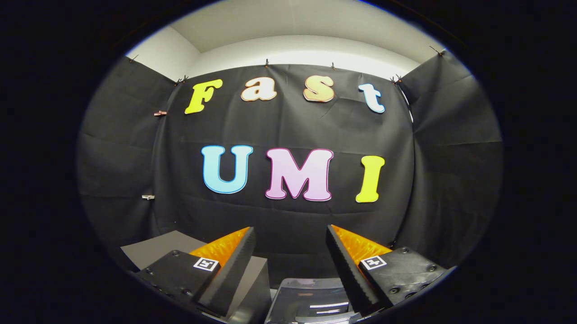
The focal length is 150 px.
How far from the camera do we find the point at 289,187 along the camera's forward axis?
827mm

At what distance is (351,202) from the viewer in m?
0.806

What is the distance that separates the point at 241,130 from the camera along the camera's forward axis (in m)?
0.887

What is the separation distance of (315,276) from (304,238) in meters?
0.401

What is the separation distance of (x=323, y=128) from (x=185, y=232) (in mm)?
1395

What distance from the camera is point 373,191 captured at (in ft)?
2.632

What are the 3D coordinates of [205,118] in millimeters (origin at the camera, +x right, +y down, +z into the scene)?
(-658, -433, 914)

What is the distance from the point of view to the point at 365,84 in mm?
836

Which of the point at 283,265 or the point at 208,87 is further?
the point at 208,87

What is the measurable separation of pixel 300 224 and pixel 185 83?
1818 millimetres

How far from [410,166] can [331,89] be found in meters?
0.836

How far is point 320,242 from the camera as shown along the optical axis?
0.795 meters

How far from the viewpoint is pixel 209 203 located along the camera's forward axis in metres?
0.858

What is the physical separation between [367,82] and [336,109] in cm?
43.2

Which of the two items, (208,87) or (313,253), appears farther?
(208,87)

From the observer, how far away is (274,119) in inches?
34.43

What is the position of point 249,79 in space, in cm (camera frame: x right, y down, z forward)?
(-33.4, -79.7, 92.3)

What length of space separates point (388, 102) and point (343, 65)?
512 millimetres

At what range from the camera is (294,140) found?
84.9 cm

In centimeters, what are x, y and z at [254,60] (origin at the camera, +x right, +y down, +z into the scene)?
(-33.8, -110.1, 94.7)

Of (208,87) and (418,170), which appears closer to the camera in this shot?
(418,170)
